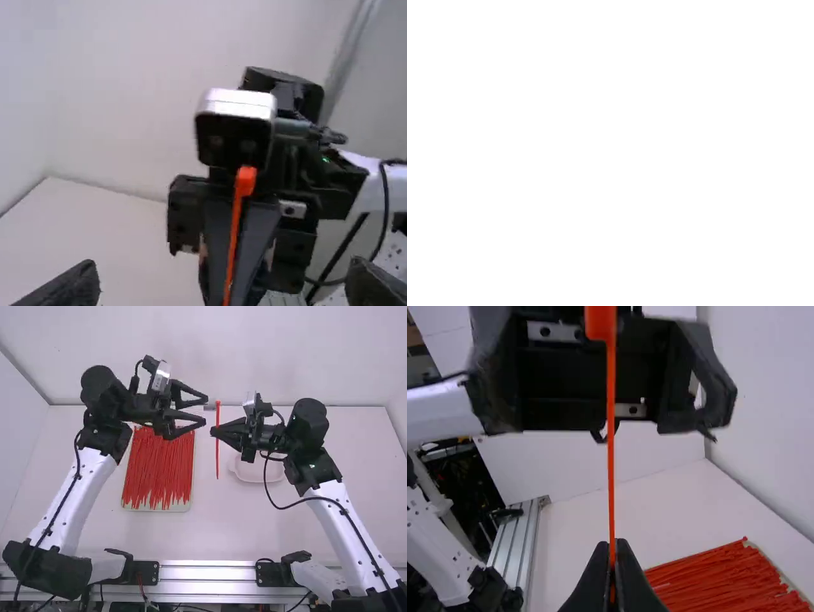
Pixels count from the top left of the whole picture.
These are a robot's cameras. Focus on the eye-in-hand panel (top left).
Pixel column 107, row 56 closer than 100 centimeters to the lens? Reply YES or NO. YES
Which is at a greater distance from the camera, pixel column 269, row 269 or pixel column 171, row 160? pixel column 171, row 160
What distance separates pixel column 345, row 254 from the camera? Round it. approximately 85 centimeters
